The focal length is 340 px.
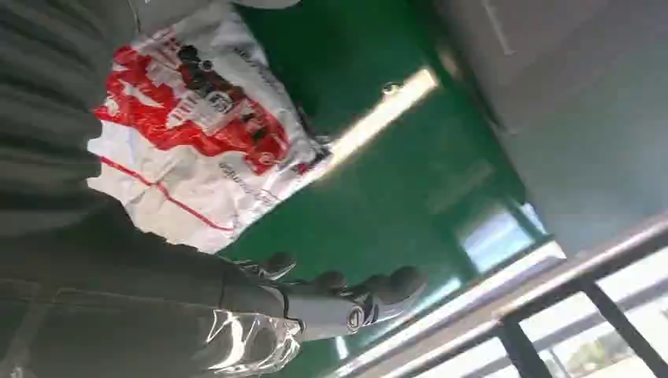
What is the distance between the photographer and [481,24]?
0.511 ft

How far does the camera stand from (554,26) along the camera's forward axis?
0.17m

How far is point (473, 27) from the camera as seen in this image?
157 mm

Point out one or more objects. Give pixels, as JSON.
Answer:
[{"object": "belt", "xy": [377, 180]}, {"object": "parcel", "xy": [197, 149]}]
